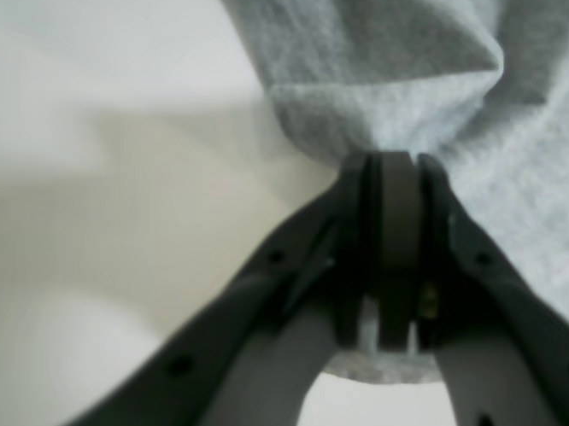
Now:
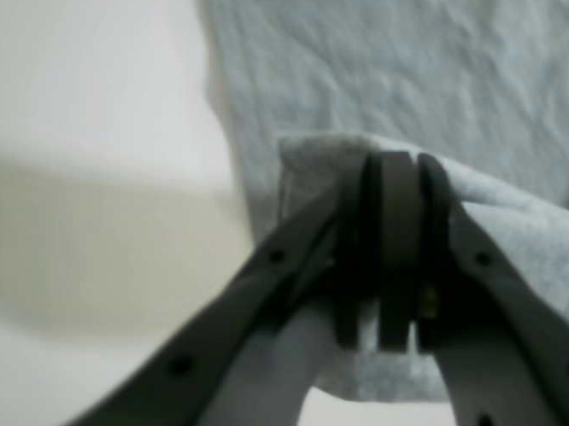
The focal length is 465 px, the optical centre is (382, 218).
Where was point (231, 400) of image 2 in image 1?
on the gripper
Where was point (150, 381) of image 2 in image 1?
on the gripper
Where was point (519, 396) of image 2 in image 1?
on the gripper
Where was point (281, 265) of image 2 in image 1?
on the gripper
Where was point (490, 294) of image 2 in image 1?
on the gripper
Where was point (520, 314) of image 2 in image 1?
on the gripper
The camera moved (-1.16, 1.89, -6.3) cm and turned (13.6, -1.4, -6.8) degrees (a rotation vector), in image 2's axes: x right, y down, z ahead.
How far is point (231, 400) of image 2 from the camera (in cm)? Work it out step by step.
Match in image 1: it moves with the camera, so can't triangulate
Estimated depth ~ 6.3 cm
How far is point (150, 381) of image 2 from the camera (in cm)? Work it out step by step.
Match in image 1: it moves with the camera, so can't triangulate
Estimated depth ~ 6.0 cm
